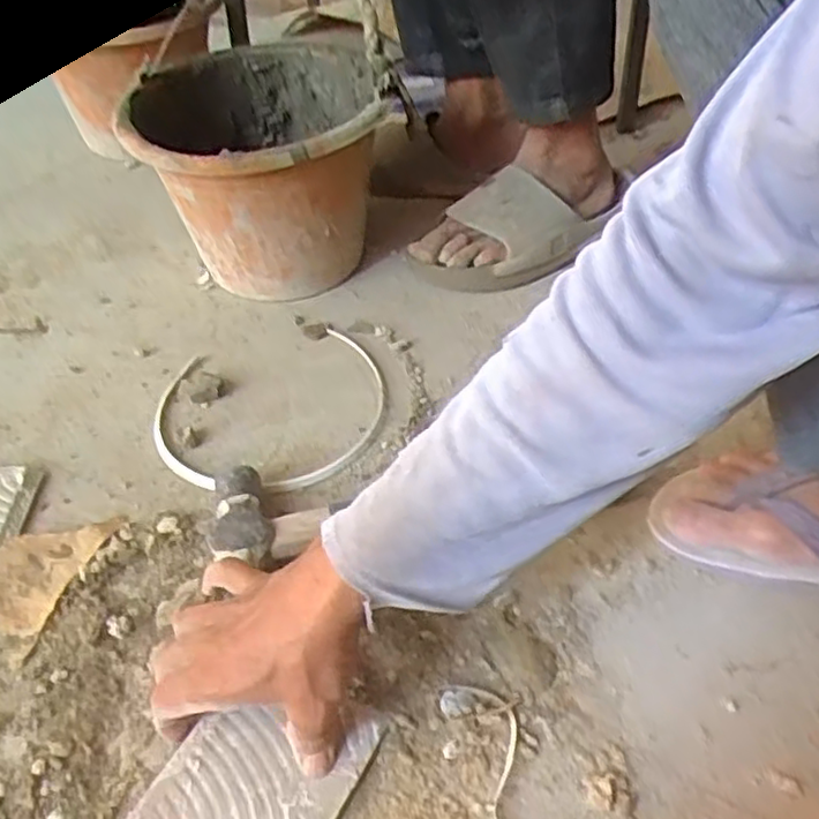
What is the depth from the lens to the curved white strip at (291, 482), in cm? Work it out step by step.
Opposite edges: (156, 451), (384, 378)
Real span parallel to the image plane ~ 19.5 cm
Apparent span = sqrt((384 - 156)**2 + (451 - 378)**2) = 239 px
Focal length ~ 780 px
Depth = focal length * real span / apparent span = 780 * 19.5 / 239 = 63.6 cm
